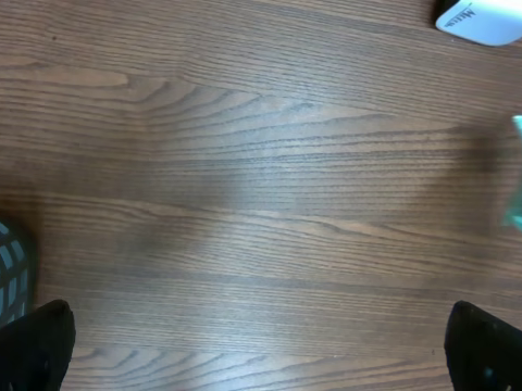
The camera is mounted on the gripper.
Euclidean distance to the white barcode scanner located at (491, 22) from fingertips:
0.39 m
